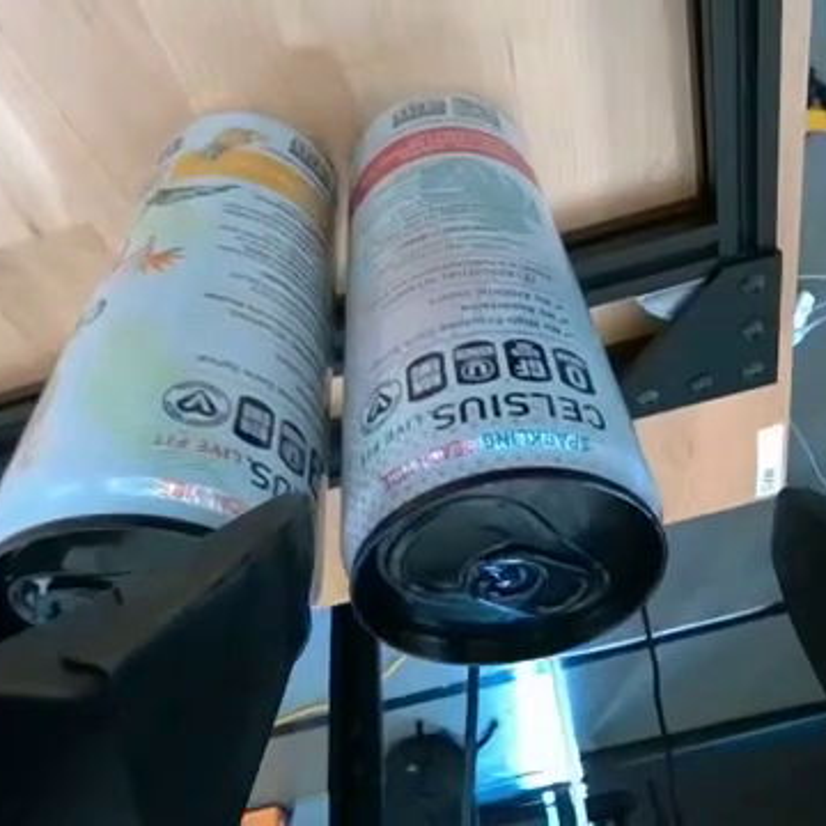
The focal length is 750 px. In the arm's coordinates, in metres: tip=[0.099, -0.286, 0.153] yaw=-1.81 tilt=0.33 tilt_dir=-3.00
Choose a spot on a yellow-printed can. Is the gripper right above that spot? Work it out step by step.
Yellow-printed can: at (182, 393)
Going straight down, the gripper lands at: (534, 509)
Error right in the picture ≈ -0.056 m
Error up in the picture ≈ 0.003 m
Picture right, in the arm's axes = (cos(yaw), sin(yaw)) = (cos(-1.81), sin(-1.81)) = (-0.237, -0.972)
Picture up, in the arm's axes = (-sin(yaw), cos(yaw)) = (0.972, -0.237)
Move = error right × picture right + error up × picture up = -0.056 × (-0.237, -0.972) + 0.003 × (0.972, -0.237) = (0.016, 0.054) m
New position = tip + move = (0.099, -0.286) + (0.016, 0.054) = (0.115, -0.232) m
Length of the move = √(0.016² + 0.054²) = 0.056 m
Lined up (within 0.02 m)? 0.056 ≥ 0.02, so no
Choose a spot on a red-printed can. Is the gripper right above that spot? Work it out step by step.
Red-printed can: at (480, 393)
Going straight down, the gripper lands at: (534, 509)
Error right in the picture ≈ -0.006 m
Error up in the picture ≈ 0.011 m
Picture right, in the arm's axes = (cos(yaw), sin(yaw)) = (cos(-1.81), sin(-1.81)) = (-0.237, -0.972)
Picture up, in the arm's axes = (-sin(yaw), cos(yaw)) = (0.972, -0.237)
Move = error right × picture right + error up × picture up = -0.006 × (-0.237, -0.972) + 0.011 × (0.972, -0.237) = (0.012, 0.003) m
New position = tip + move = (0.099, -0.286) + (0.012, 0.003) = (0.111, -0.283) m
Length of the move = √(0.012² + 0.003²) = 0.012 m
Lined up (within 0.02 m)? 0.012 < 0.02, so yes
